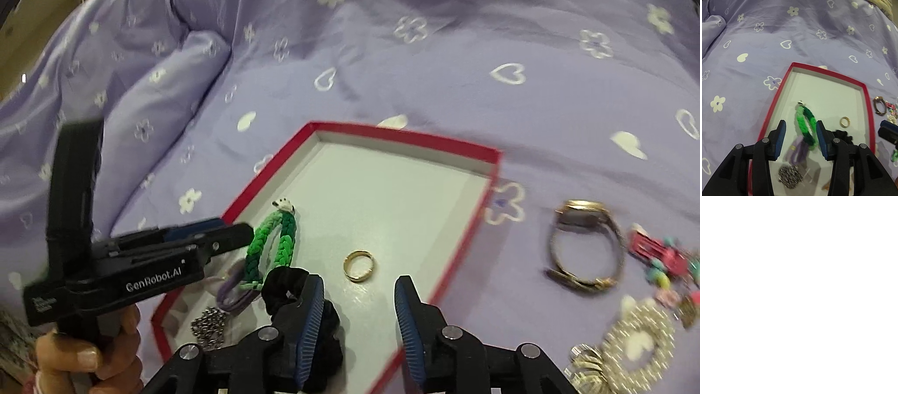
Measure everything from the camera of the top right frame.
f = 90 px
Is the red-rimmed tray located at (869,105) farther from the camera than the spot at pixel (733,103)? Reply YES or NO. YES
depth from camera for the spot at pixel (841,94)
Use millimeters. It's about 217 mm away.
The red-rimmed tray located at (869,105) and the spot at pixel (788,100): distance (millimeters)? That's roughly 193 mm.
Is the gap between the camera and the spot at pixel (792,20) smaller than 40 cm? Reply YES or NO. YES
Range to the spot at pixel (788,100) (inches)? 7.4 in from the camera.
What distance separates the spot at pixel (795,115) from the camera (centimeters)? 17.2 cm from the camera.
